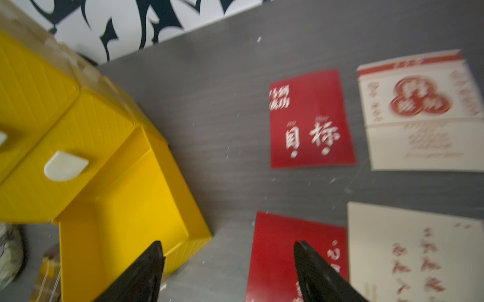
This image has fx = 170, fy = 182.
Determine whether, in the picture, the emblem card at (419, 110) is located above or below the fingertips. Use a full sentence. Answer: In the picture, the emblem card at (419, 110) is above the fingertips.
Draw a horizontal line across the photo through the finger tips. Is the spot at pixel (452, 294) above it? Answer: No.
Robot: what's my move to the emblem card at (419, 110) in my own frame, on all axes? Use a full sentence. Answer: To touch the emblem card at (419, 110), the robot must shift its gripper 21.0 cm to the right, 4.2 cm up and 13.1 cm forward.
